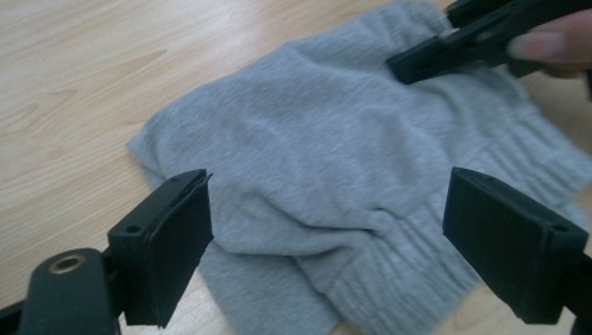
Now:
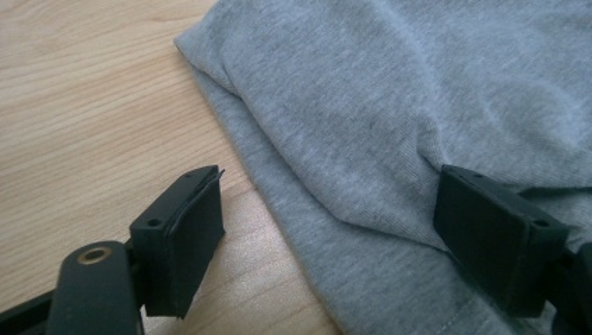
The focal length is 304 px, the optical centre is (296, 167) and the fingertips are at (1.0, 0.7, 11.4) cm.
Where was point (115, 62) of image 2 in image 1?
[103, 158]
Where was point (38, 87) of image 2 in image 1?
[53, 182]
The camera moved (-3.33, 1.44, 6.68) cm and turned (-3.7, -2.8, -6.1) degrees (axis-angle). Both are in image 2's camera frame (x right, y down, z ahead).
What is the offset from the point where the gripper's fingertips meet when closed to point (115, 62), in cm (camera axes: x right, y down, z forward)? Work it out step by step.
Same point in image 1: (103, 158)
Lens distortion: small
Without the rotation = (103, 158) rotated by (3.7, 2.8, 6.1) degrees = (125, 120)
Disparity in y = 120 − 62 = 58 px
Pixels from centre = 120 − 167 = -47 px
Depth = (focal length × move down − pixels from centre × move ahead) / disparity = (304 × 1.44 − (-47) × 6.68) / 58 = (437.76 − (-313.96)) / 58 = 751.72 / 58 = 13.0 cm
Right of the camera ≈ -7.9 cm
Down from the camera ≈ -4.6 cm
From the fingertips = (right, down, depth) − fingertips = (-7.9, -4.6, 13.0) − (1.0, 0.7, 11.4) = (-8.9, -5.3, 1.6) cm
If I closed now, would that point be between the fingertips? no
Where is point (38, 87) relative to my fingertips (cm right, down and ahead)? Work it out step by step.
Same point in image 1: (53, 182)
Lens distortion: small
Without the rotation = (53, 182) rotated by (3.7, 2.8, 6.1) degrees = (77, 138)
Disparity in y = 138 − 87 = 51 px
Pixels from centre = 138 − 167 = -29 px
Depth = (focal length × move down − pixels from centre × move ahead) / disparity = (304 × 1.44 − (-29) × 6.68) / 51 = (437.76 − (-193.72)) / 51 = 631.48 / 51 = 12.4 cm
Right of the camera ≈ -10.7 cm
Down from the camera ≈ -3.3 cm
From the fingertips = (right, down, depth) − fingertips = (-10.7, -3.3, 12.4) − (1.0, 0.7, 11.4) = (-11.7, -4.0, 1.0) cm
If I closed now, would that point be between the fingertips? no
